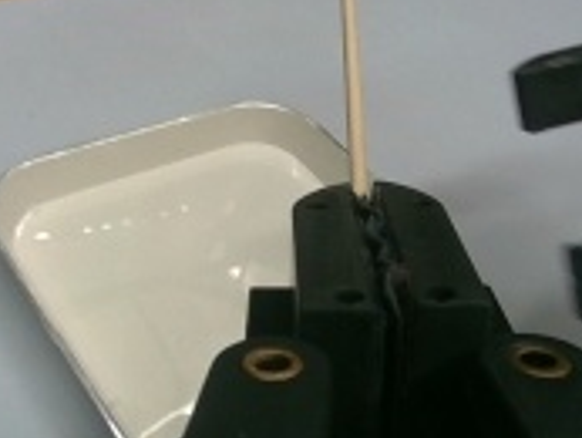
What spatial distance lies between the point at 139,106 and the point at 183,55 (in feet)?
0.170

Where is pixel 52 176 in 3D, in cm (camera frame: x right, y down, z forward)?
(-9.2, -1.6, 28.1)

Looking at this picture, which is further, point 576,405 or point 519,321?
point 519,321

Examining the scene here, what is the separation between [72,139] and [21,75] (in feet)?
0.164

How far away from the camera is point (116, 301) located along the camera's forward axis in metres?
0.261

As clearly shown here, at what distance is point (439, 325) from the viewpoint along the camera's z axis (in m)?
0.077

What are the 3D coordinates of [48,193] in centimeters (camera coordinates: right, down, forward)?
(-9.4, -1.0, 28.3)

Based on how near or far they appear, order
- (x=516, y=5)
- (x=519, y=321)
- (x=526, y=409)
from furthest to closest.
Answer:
(x=516, y=5) > (x=519, y=321) > (x=526, y=409)

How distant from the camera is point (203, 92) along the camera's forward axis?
36.2 cm

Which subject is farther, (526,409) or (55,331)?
(55,331)

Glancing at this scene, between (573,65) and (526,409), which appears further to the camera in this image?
(573,65)

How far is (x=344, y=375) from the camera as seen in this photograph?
0.260 feet

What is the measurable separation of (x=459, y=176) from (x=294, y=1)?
0.536 ft

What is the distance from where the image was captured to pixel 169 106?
349 millimetres

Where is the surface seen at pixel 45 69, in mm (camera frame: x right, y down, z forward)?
(-117, -71, 348)

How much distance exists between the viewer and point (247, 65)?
0.388m

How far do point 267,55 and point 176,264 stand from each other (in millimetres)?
164

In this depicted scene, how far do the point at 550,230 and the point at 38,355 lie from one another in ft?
0.776

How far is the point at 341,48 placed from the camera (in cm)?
42.3

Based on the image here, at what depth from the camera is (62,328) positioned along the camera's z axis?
24.7cm

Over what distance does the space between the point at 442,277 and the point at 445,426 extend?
16mm

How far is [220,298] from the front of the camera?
0.272m

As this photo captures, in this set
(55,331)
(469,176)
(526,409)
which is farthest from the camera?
(469,176)
